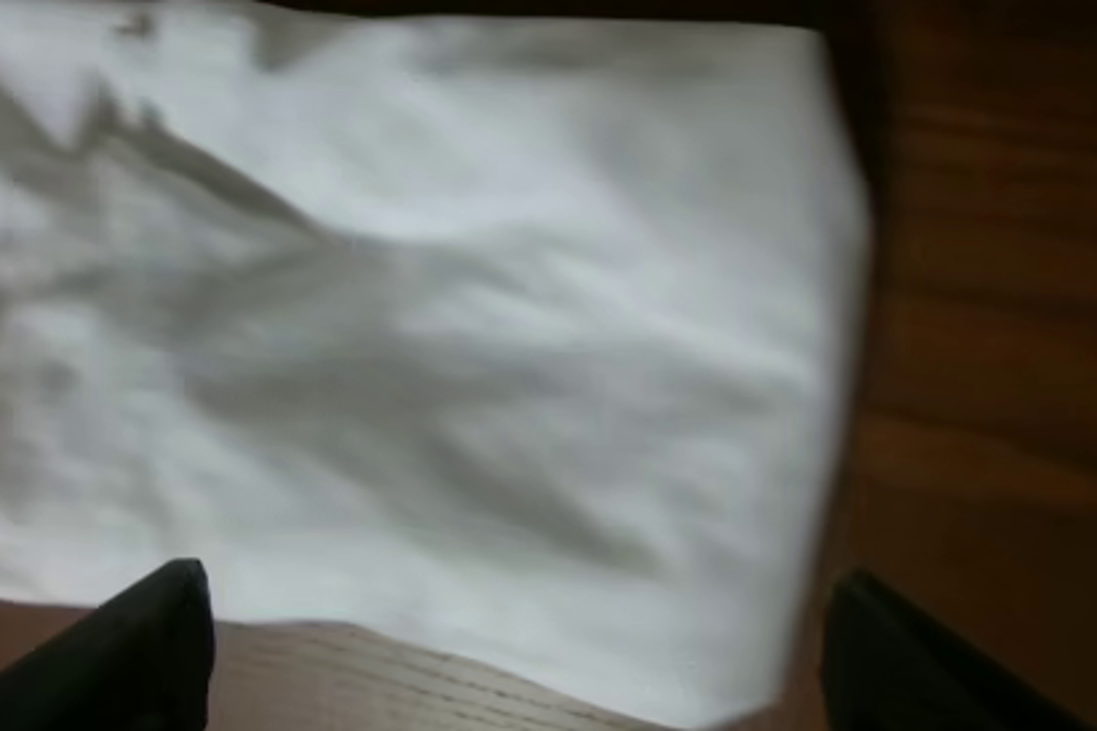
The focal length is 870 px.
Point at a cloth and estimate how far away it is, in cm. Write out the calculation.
Position in the image: (340, 305)
Opposite edges: (241, 620), (275, 10)
Span in pixels = √((275 - 241)² + (620 - 10)²) = 611 px
Physical span ≈ 15.4 cm
Distance from the camera = focal length · physical span / span in pixels = 870 · 15.4 / 611 = 21.9 cm
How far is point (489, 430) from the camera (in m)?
0.20
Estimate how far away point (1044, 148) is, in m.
0.18
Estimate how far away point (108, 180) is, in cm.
21.1
